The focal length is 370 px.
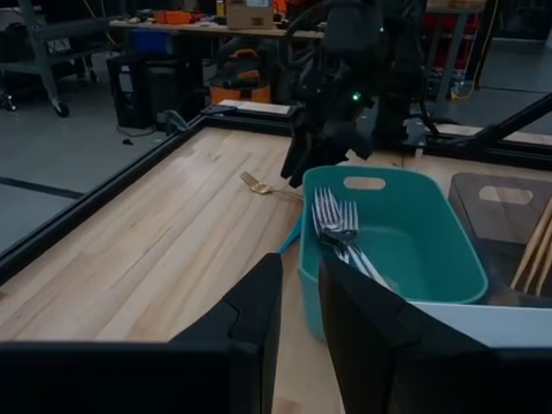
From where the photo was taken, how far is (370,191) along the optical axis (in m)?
0.462

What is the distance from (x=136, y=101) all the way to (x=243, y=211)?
2.857 m

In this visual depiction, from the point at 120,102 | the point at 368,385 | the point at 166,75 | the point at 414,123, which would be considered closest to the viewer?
the point at 368,385

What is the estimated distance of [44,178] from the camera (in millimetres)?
2294

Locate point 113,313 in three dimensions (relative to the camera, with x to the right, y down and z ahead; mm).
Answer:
(-153, 100, 347)

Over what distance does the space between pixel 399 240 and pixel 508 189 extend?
0.134 m

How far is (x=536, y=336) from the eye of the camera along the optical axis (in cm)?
25.0

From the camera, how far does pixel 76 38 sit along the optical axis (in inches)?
142.91

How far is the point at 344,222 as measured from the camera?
43.3cm

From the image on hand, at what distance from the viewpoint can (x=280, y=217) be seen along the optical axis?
491 millimetres

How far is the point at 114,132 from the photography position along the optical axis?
300.6cm

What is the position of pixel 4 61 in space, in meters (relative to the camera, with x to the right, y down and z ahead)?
(-2.504, -1.339, 3.374)

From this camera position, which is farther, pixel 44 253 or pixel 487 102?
pixel 487 102

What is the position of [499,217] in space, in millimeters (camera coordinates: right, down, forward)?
(270, 13, 449)

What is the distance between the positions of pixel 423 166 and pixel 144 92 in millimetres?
2849

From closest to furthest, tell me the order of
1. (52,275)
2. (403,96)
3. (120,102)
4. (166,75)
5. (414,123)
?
1. (52,275)
2. (403,96)
3. (414,123)
4. (166,75)
5. (120,102)

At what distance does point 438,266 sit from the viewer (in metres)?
0.368

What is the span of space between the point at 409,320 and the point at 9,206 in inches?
96.72

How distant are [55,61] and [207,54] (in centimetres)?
139.6

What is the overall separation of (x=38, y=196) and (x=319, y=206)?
86.23 inches

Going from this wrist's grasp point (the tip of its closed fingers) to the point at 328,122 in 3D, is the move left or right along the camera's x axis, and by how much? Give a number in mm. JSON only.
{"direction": "right", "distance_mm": 50}

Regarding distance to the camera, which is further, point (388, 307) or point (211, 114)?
point (211, 114)

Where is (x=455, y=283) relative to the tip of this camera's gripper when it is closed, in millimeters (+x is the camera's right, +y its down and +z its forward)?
(148, 47, 215)

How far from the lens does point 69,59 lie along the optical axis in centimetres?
341.1

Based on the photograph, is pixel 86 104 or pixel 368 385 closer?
pixel 368 385

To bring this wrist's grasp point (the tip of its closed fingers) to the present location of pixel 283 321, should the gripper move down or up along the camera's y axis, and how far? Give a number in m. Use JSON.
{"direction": "down", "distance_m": 0.086}

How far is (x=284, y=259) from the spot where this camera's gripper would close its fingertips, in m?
0.312
